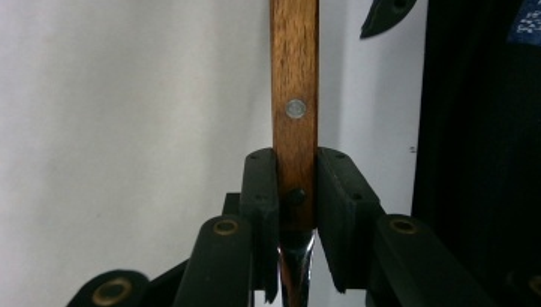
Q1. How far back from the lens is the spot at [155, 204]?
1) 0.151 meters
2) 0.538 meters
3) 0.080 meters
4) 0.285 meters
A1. 1

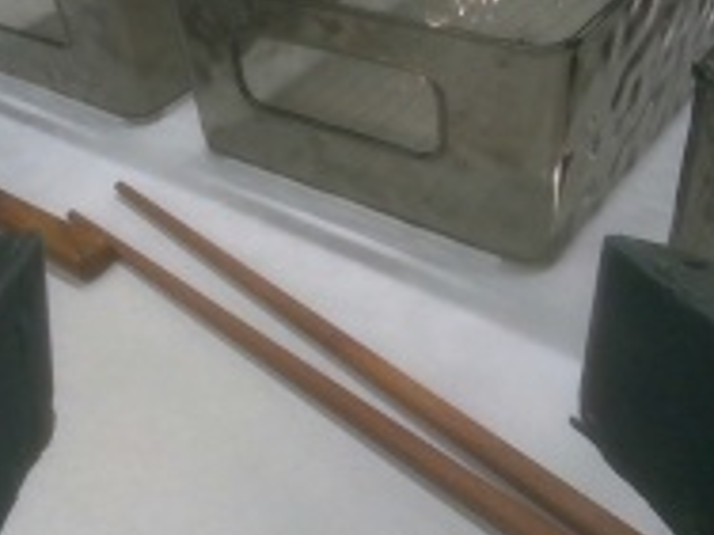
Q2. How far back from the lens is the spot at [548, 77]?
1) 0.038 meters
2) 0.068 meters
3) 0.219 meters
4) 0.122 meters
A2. 3

